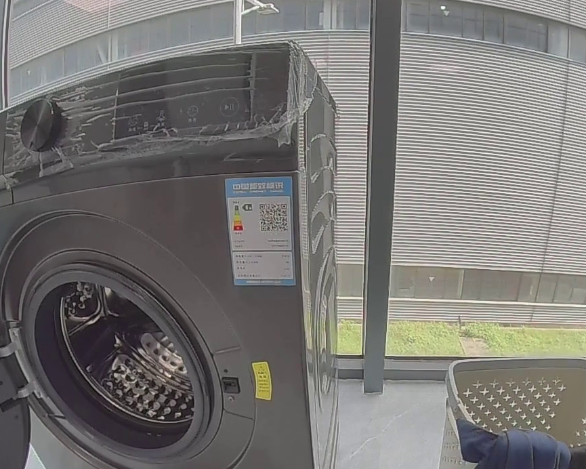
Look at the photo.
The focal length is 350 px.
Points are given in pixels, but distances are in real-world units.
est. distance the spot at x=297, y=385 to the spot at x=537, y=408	62 cm
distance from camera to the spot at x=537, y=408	60 cm
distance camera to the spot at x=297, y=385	39 cm
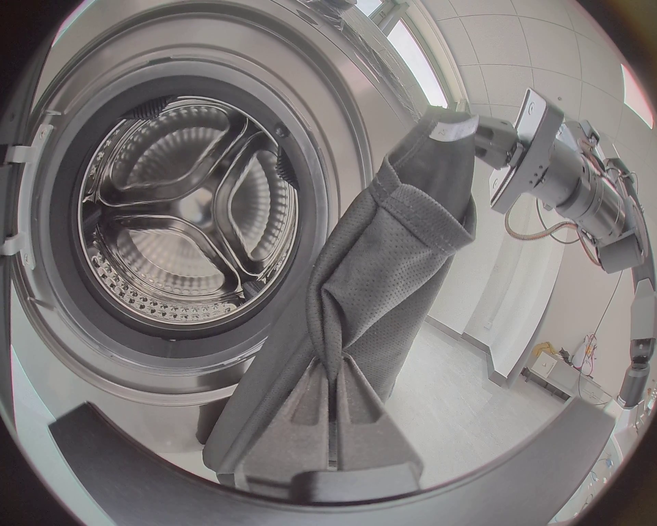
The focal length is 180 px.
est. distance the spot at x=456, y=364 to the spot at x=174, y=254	179 cm
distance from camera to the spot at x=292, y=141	15 cm
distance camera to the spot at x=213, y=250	39 cm
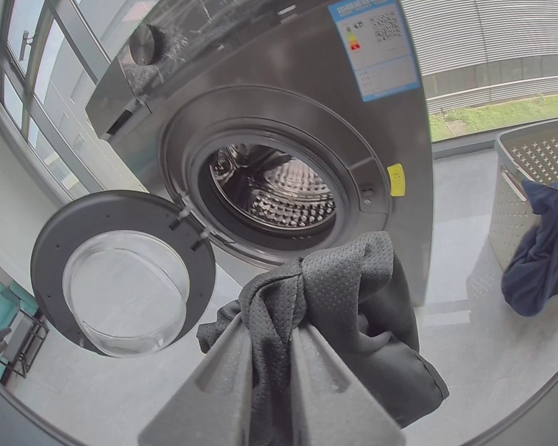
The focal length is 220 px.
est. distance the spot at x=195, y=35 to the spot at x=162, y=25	6 cm
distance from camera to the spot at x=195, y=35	18 cm
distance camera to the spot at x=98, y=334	38 cm
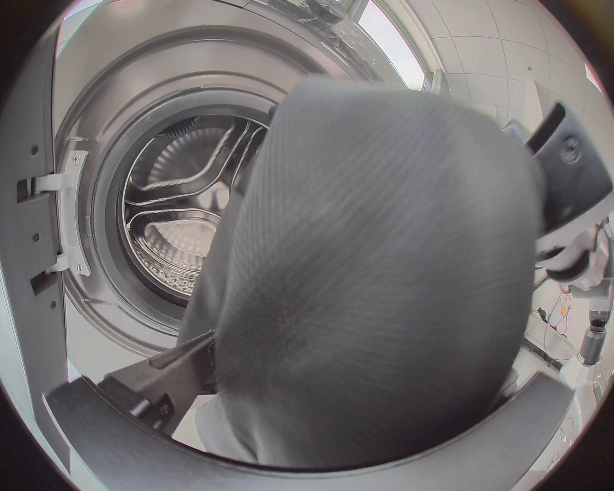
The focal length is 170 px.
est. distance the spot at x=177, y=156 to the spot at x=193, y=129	8 cm
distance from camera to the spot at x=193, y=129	31 cm
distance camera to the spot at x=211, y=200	39 cm
